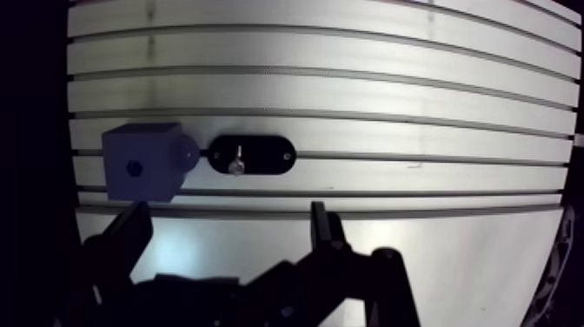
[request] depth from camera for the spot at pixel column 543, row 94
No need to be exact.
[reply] ~0.40 m
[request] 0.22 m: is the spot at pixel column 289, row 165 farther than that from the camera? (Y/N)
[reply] Y
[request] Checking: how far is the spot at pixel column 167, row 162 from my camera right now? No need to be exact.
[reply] ~0.32 m
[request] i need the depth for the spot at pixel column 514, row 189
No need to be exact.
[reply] ~0.44 m
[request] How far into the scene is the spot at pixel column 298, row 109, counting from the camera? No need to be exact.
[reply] ~0.39 m
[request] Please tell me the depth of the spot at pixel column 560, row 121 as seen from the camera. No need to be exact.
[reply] ~0.41 m
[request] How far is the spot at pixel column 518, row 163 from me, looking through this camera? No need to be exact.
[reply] ~0.43 m
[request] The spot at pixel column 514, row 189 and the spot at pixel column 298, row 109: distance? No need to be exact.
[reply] ~0.37 m
